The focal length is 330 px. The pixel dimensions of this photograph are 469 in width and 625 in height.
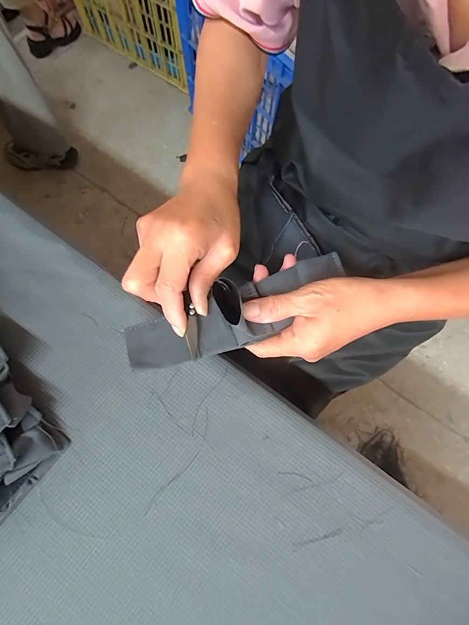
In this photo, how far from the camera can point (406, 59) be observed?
0.15 meters

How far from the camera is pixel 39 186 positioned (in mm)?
1265

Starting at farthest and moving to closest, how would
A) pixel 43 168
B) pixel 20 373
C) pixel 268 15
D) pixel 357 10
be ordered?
pixel 43 168
pixel 20 373
pixel 268 15
pixel 357 10

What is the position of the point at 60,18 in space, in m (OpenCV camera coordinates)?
(-0.735, -1.245, 1.382)

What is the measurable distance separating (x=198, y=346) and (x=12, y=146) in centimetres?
139.4

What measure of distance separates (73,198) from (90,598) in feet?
4.27

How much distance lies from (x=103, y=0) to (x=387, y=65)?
5.232 ft

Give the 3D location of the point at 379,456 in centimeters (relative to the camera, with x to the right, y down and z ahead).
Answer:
(46.9, 46.4, 105.6)

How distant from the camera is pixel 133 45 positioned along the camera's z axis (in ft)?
4.40

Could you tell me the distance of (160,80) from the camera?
1403 millimetres

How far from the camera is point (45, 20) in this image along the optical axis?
4.261 feet

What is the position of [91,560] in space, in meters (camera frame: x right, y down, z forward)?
(-0.118, 0.205, 0.270)

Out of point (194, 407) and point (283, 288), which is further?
point (194, 407)

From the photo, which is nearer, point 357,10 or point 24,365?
point 357,10

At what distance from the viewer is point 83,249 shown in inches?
47.79

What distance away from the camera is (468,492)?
3.493ft

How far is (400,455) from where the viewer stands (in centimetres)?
106.9

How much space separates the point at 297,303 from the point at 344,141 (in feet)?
0.39

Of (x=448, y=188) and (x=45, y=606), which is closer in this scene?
(x=448, y=188)

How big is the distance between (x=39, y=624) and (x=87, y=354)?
21.6cm

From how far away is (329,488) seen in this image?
28.3cm

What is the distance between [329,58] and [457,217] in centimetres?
12.4

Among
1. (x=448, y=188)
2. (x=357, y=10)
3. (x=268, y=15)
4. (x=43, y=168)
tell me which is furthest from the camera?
(x=43, y=168)
